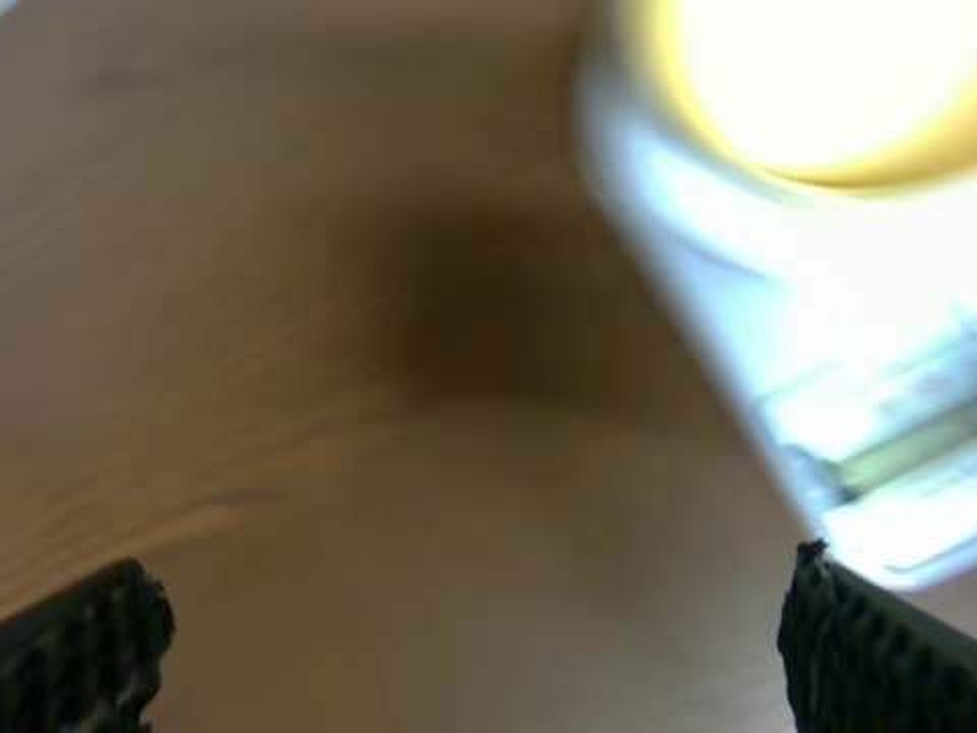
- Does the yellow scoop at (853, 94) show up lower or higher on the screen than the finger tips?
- Higher.
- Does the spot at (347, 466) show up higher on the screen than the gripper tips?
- Yes.
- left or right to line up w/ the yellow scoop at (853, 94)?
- Right.
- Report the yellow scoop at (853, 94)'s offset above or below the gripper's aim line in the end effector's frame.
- Up: 59mm.
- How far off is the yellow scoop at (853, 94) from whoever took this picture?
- About 203mm.
